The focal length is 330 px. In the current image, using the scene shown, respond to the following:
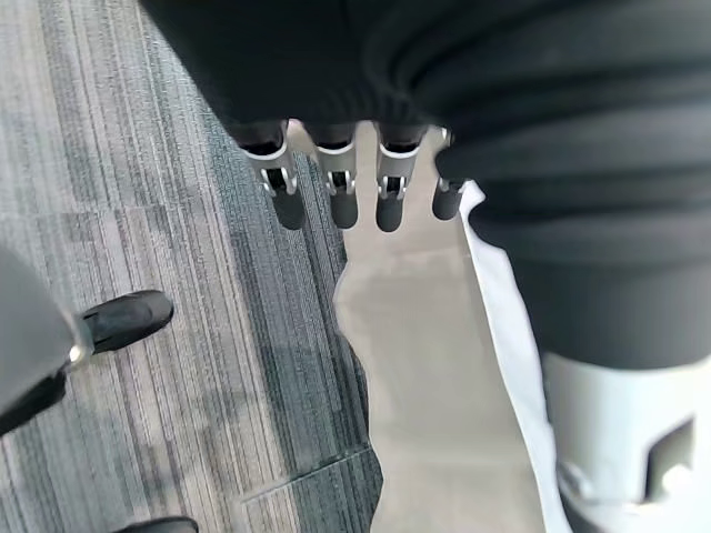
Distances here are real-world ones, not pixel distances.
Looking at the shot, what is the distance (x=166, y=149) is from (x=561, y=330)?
62.4 cm

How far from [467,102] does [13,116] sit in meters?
0.665

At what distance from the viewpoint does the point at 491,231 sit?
0.066m

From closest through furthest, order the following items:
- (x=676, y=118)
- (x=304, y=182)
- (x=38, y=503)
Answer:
(x=676, y=118), (x=38, y=503), (x=304, y=182)

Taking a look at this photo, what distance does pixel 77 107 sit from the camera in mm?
488

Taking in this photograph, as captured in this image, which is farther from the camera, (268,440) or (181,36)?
(268,440)

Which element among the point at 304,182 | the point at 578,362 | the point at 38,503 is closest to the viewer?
the point at 578,362

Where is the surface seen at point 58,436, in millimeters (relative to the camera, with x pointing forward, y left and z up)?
(443, 406, -212)

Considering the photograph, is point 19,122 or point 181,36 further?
point 19,122

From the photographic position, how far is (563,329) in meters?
0.065

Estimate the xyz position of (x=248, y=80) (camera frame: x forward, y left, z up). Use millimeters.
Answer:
(71, 25, 41)

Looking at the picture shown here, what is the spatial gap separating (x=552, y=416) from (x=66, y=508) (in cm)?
63.0

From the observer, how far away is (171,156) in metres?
0.537

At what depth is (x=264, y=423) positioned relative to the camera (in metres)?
0.560

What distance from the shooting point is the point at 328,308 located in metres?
0.630

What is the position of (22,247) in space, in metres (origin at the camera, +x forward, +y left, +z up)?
(0.445, 0.455, 0.040)

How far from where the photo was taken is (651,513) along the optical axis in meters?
0.067

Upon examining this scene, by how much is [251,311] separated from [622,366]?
56.1 cm

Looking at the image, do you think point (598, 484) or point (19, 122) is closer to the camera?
point (598, 484)

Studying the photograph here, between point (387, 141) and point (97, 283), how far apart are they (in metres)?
0.528

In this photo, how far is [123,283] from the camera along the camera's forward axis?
49.3 cm

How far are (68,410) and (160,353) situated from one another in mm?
125

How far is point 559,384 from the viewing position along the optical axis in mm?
71
